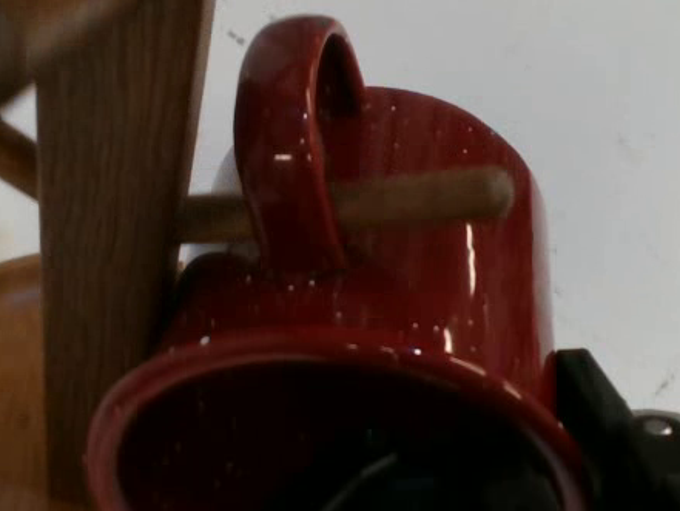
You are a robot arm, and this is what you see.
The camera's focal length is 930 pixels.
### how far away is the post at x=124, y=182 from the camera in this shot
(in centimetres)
15.0 centimetres, roughly.

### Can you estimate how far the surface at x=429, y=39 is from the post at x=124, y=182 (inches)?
About 13.1 inches, straight-line.

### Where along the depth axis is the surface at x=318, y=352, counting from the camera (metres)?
Its depth is about 0.134 metres.

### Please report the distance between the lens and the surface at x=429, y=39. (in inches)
I'd estimate 18.1 inches.

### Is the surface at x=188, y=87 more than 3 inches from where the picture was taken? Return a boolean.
true

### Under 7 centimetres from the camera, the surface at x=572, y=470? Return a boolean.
false

